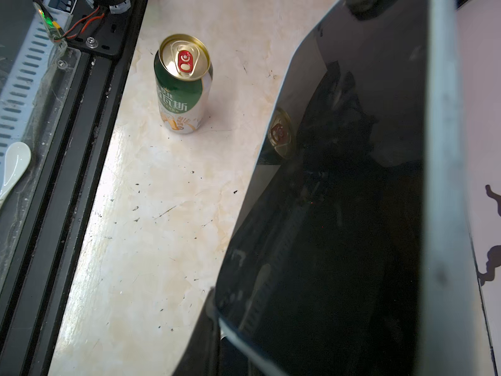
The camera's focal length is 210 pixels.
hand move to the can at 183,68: 57 mm left, 88 mm up, 185 mm forward
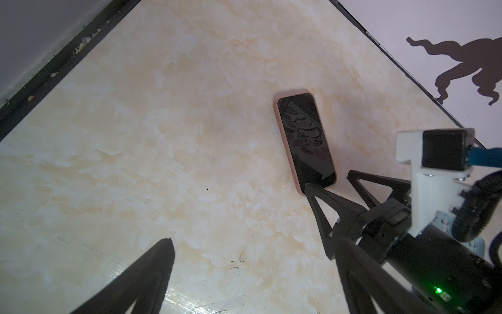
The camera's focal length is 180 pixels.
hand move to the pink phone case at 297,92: 75 mm right, 36 mm up, 247 mm forward
